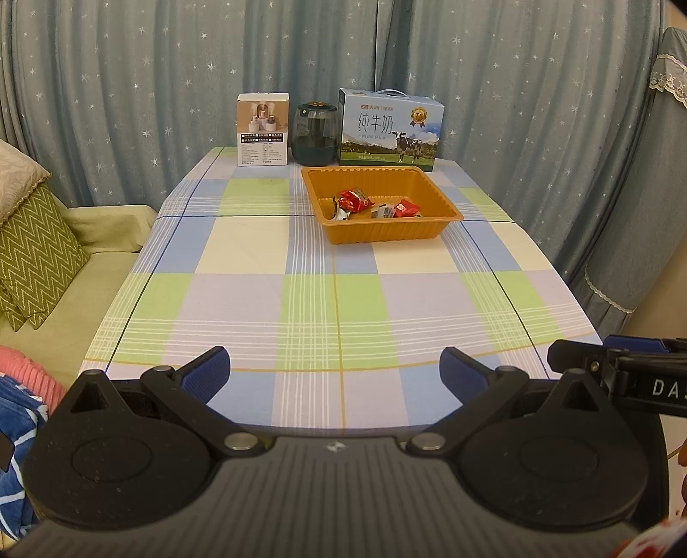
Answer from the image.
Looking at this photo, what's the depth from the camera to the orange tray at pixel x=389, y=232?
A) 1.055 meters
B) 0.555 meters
B
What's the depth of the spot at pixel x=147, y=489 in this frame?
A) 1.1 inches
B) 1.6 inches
B
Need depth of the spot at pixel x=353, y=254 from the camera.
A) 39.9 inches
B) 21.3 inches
B
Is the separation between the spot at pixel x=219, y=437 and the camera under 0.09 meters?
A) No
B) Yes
B
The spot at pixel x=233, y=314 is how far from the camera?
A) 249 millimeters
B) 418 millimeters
B
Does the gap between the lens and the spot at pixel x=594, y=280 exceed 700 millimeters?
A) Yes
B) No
A
